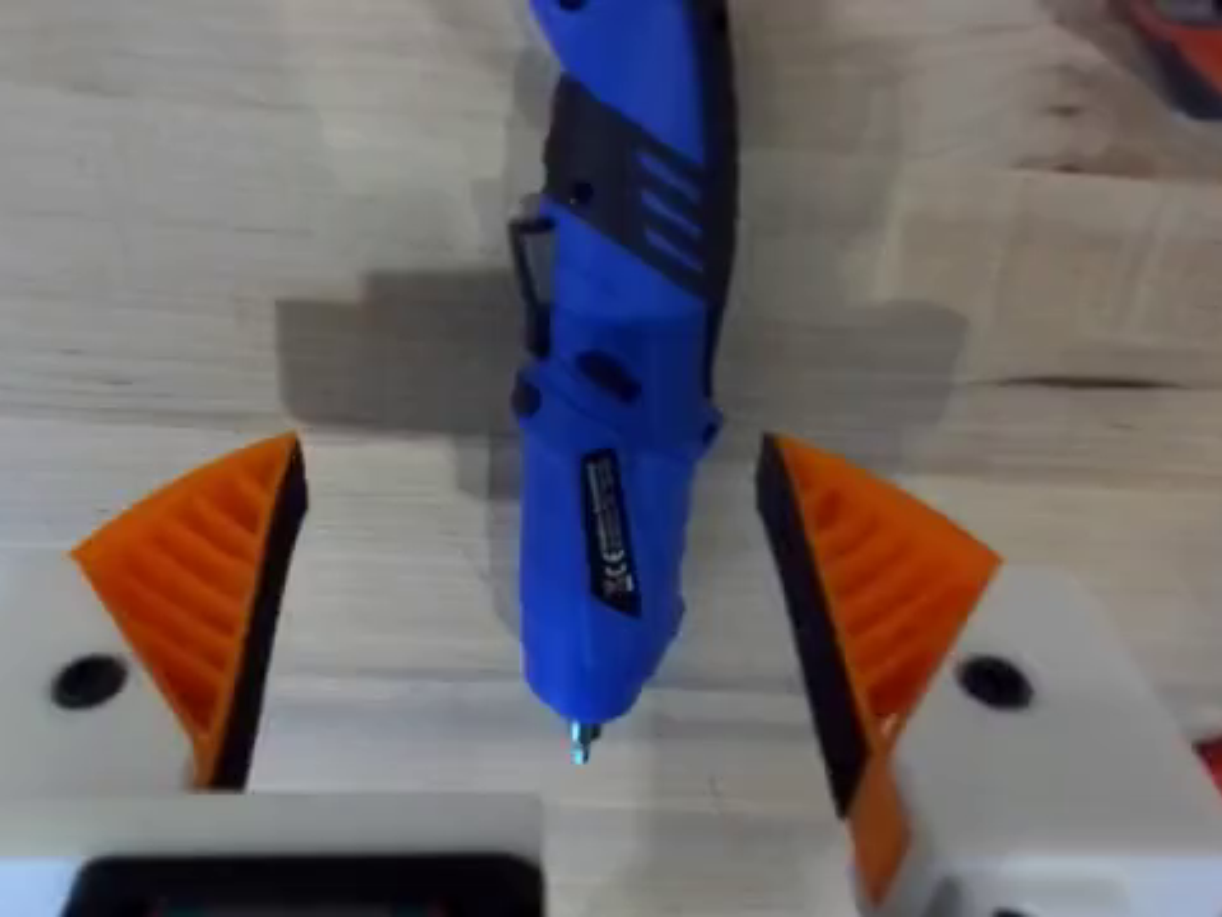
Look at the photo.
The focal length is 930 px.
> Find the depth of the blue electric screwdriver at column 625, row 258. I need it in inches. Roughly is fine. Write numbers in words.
Eight inches.
